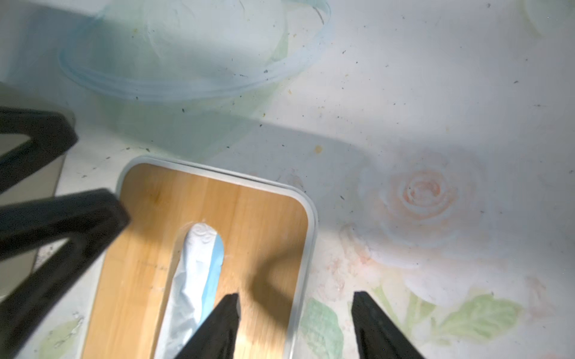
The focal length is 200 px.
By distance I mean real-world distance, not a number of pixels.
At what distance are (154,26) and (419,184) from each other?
28.5 centimetres

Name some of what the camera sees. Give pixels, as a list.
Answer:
- tissue paper (199,264)

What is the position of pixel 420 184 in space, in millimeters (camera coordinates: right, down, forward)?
(103, -1, 160)

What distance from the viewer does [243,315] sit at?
0.476 feet

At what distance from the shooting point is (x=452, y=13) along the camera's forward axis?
0.166 meters

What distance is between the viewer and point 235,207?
0.150 metres

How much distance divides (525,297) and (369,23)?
9.13 inches

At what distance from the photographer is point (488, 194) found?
153 mm

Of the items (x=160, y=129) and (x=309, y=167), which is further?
(x=160, y=129)

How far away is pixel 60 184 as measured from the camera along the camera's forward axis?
0.203 meters

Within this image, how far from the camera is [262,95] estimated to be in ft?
0.599

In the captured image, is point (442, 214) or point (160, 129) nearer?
point (442, 214)

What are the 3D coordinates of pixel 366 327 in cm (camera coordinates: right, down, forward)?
(2.9, 5.1, 7.7)

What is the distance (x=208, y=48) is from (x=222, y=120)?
0.069 metres

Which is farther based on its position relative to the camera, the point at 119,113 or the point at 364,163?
the point at 119,113

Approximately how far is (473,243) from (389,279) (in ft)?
0.221

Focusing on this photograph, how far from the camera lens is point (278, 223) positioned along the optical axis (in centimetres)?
14.7

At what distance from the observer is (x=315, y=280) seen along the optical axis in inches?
6.45
